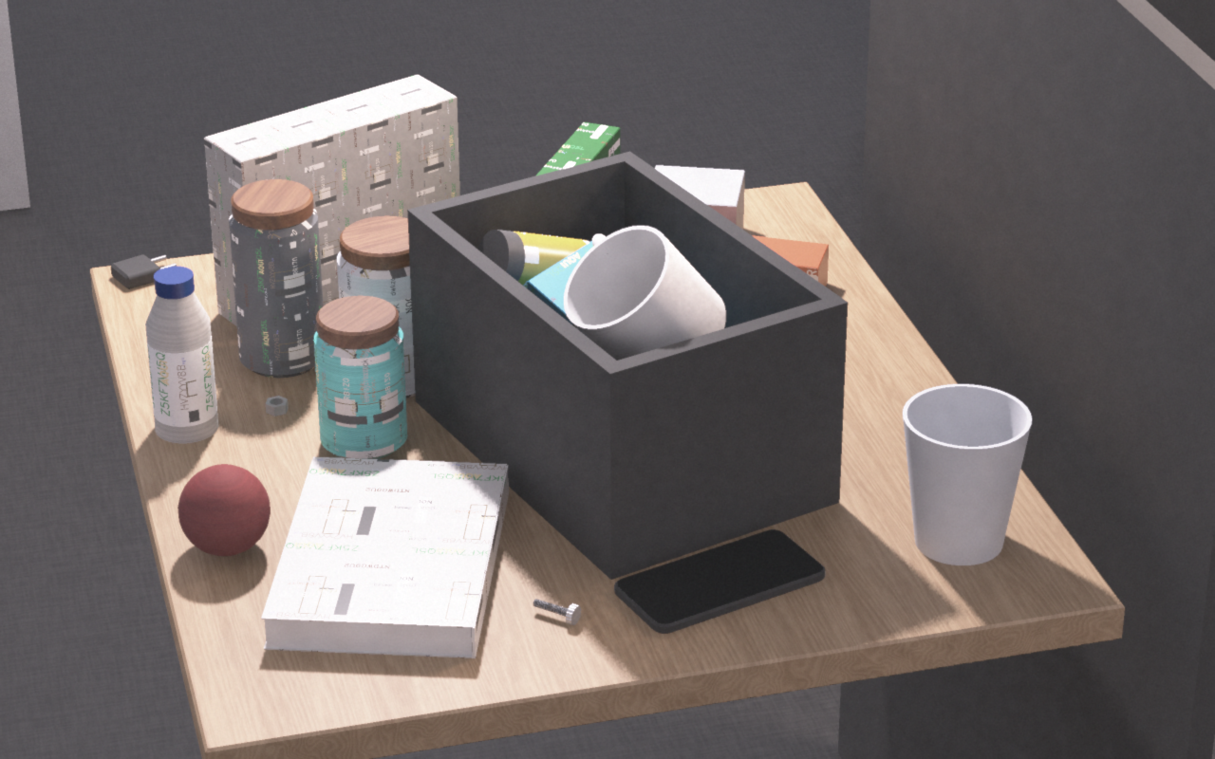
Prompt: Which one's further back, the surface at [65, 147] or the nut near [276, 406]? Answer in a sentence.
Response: My answer is the surface at [65, 147].

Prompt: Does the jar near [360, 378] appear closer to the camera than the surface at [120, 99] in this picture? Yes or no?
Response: Yes

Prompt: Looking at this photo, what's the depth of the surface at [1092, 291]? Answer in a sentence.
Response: The camera is 2.19 metres from the surface at [1092, 291].

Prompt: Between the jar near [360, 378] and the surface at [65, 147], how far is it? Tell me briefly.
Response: About 2.23 metres, straight-line.

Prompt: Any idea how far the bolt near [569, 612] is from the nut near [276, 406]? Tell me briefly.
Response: Roughly 0.38 metres in a straight line.

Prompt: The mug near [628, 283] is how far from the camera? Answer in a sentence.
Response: That's 2.14 metres.

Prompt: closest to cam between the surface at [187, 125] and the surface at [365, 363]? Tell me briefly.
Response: The surface at [365, 363].

